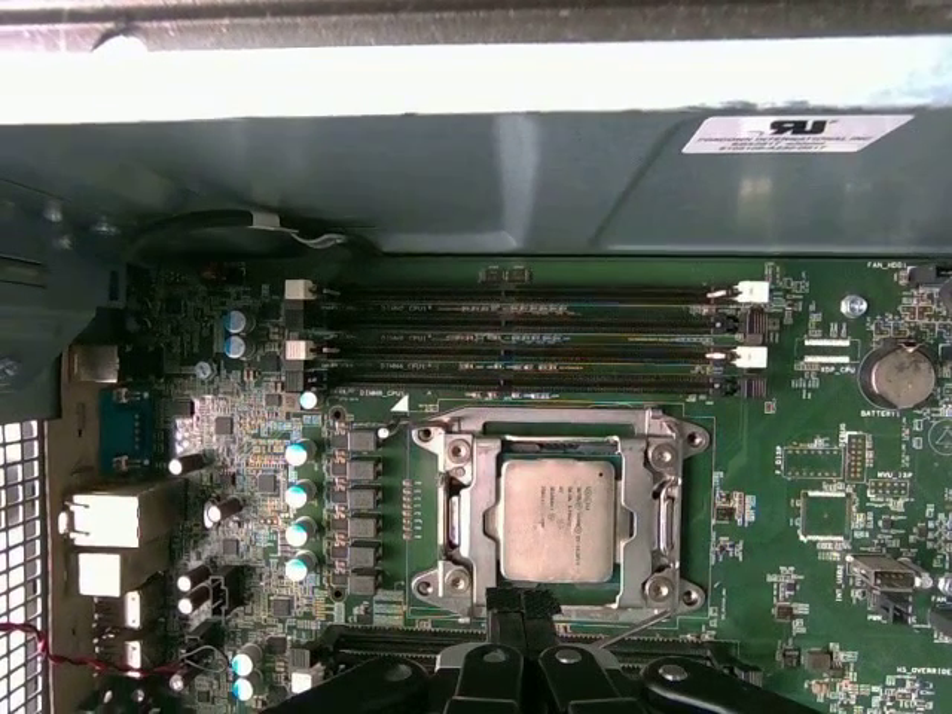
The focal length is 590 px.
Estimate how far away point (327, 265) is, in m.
0.211
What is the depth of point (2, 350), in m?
0.146
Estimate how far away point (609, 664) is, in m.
0.103
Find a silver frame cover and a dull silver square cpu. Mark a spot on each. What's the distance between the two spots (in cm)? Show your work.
Silver frame cover: pixel (466, 513), depth ≈ 20.4 cm
Dull silver square cpu: pixel (557, 516), depth ≈ 20.0 cm
Gap across the image ≈ 3.1 cm
Depth gap = 20.4 − 20.0 = 0.4 cm
Total distance = √(gap across the image² + depth gap²) = √(3.1² + 0.4²) = 3.1 cm
